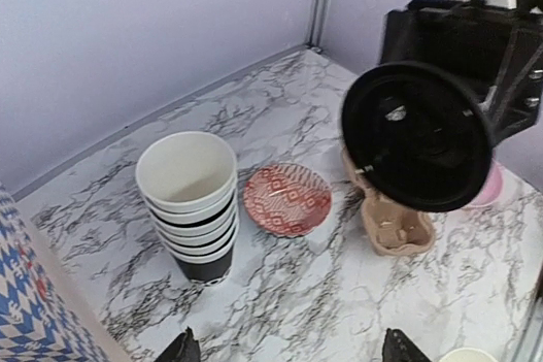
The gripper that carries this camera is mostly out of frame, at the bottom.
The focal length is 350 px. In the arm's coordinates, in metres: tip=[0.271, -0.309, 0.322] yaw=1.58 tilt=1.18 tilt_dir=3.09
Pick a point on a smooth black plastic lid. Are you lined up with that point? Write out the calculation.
Smooth black plastic lid: at (417, 136)
Going straight down, the gripper lands: below the picture
Offset right in the picture ≈ 0.073 m
Offset up in the picture ≈ 0.112 m
Picture right, in the arm's axes = (cos(yaw), sin(yaw)) = (cos(1.58), sin(1.58)) = (-0.009, 1.000)
Picture up, in the arm's axes = (-sin(yaw), cos(yaw)) = (-1.000, -0.009)
Move = offset right × picture right + offset up × picture up = 0.073 × (-0.009, 1.000) + 0.112 × (-1.000, -0.009) = (-0.113, 0.072) m
Target = tip + move = (0.271, -0.309) + (-0.113, 0.072) = (0.158, -0.237) m
Distance to move = √((-0.113)² + 0.072²) = 0.134 m
Lined up (within 0.02 m)? 0.134 ≥ 0.02, so no
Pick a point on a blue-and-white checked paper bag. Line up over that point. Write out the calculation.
Blue-and-white checked paper bag: at (24, 352)
Going straight down, the gripper lands: below the picture
Offset right in the picture ≈ -0.155 m
Offset up in the picture ≈ -0.003 m
Picture right, in the arm's axes = (cos(yaw), sin(yaw)) = (cos(1.58), sin(1.58)) = (-0.009, 1.000)
Picture up, in the arm's axes = (-sin(yaw), cos(yaw)) = (-1.000, -0.009)
Move = offset right × picture right + offset up × picture up = -0.155 × (-0.009, 1.000) + (-0.003) × (-1.000, -0.009) = (0.004, -0.155) m
Target = tip + move = (0.271, -0.309) + (0.004, -0.155) = (0.275, -0.464) m
Distance to move = √(0.004² + (-0.155)²) = 0.155 m
Already lined up (within 0.02 m)? 0.155 ≥ 0.02, so no
